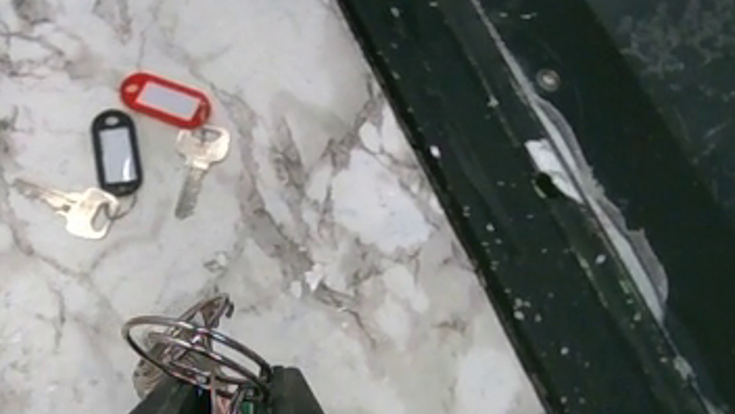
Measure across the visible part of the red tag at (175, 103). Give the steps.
Actual span ≈ 4.9 cm
Endpoints: (121, 84), (207, 115)
Span in pixels = sqrt((207 - 121)^2 + (115 - 84)^2) = 91 px
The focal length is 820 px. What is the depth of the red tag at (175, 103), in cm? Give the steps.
Distance = focal length * actual span / span in pixels = 820 * 4.9 / 91 = 44.2 cm
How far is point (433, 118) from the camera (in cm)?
42.4
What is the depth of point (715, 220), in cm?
40.6
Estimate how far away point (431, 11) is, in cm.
44.5
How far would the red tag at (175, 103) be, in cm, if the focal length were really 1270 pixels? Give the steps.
Distance = focal length * actual span / span in pixels = 1270 * 4.9 / 91 = 68.4 cm
